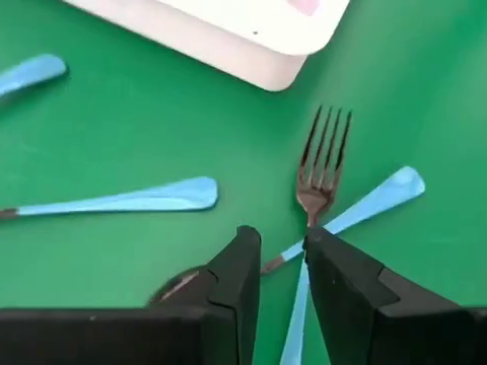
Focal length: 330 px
Aiming the tool tip at the blue handle at pixel x=43, y=67 without moving forward requires 12.9 cm left and 5.5 cm up.
The gap from the gripper tips to the thin teal handle at pixel x=402, y=188 is around 10.4 cm.
The forward distance from the fingertips along the gripper's pointing direction to the blue handle at pixel x=43, y=67 is 10.1 cm.
